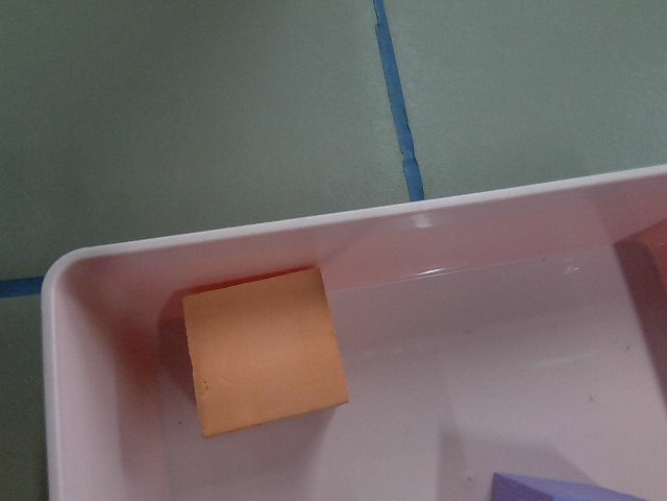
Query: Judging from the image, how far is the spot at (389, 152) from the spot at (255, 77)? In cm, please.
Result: Close to 10.1 cm.
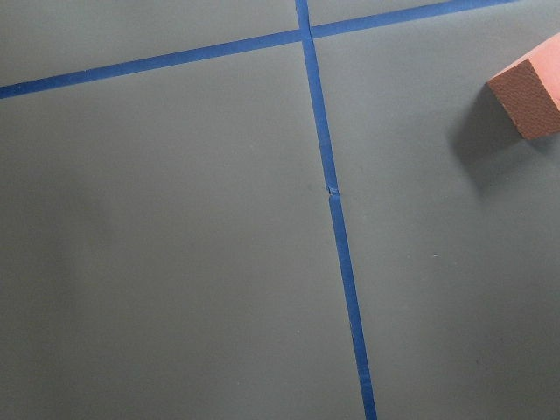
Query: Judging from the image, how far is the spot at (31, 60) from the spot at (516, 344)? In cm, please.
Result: Close to 48.3 cm.
